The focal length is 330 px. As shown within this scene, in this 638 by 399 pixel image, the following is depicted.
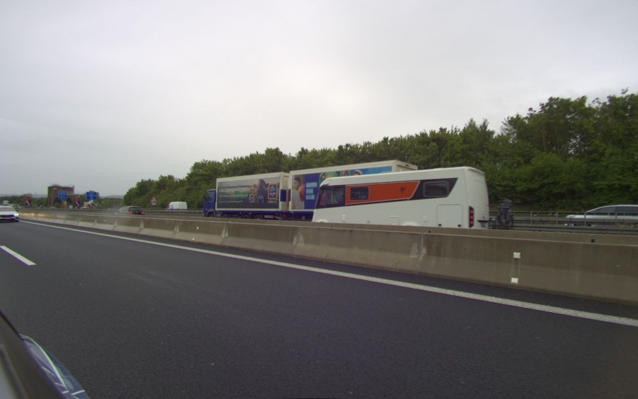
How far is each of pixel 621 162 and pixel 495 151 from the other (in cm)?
1368

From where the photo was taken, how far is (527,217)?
9483 mm

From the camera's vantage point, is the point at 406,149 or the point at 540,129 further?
the point at 406,149

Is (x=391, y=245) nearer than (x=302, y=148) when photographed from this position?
Yes

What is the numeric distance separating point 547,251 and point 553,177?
4.95 m

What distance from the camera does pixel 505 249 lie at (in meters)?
5.79

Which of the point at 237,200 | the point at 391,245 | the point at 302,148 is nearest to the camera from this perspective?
the point at 391,245

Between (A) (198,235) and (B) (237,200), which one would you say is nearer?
(A) (198,235)

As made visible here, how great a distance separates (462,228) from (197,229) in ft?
29.6

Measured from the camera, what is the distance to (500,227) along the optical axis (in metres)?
9.94

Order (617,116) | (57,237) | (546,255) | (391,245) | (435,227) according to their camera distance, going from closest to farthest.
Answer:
(546,255) → (391,245) → (435,227) → (57,237) → (617,116)

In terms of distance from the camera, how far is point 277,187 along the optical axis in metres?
22.4

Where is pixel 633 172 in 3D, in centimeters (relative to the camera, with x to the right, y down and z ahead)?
(2941, -236, 3049)

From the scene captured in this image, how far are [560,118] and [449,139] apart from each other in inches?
624

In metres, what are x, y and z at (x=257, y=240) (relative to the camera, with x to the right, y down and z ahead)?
(-1.75, 1.27, 10.21)

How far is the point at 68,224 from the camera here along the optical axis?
948 inches

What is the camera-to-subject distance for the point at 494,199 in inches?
396

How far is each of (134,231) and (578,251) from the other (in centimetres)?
1704

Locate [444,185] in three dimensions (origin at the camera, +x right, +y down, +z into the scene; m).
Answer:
(4.36, -0.43, 11.10)

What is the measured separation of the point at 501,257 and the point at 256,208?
19.5m

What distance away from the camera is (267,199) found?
75.5ft

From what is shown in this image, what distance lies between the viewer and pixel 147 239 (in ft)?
46.3

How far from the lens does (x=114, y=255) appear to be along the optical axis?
974cm
